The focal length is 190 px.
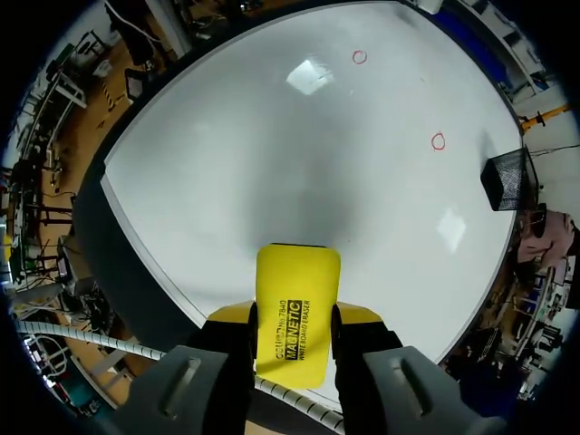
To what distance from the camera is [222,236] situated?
170 millimetres

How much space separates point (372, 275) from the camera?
6.94 inches

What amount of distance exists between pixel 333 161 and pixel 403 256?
0.123m

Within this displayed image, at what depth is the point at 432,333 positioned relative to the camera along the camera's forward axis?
0.589ft

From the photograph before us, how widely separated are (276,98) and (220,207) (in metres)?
0.131

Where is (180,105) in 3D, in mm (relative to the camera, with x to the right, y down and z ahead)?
(-138, -141, 170)

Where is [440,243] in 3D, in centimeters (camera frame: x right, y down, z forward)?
(17.7, 2.6, 18.1)

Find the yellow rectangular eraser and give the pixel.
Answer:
(296, 285)

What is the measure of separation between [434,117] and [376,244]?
0.205 metres

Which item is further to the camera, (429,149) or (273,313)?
(429,149)

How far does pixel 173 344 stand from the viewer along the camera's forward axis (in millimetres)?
164

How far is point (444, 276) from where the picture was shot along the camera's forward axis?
181 millimetres

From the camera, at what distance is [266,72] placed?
175mm

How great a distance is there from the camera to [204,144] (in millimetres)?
171

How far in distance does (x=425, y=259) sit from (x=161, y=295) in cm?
30.3

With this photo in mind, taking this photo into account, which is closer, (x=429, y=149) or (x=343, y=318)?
(x=343, y=318)

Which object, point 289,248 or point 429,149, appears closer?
point 289,248

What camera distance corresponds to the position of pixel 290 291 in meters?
0.094

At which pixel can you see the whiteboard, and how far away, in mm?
[272, 154], 174 mm
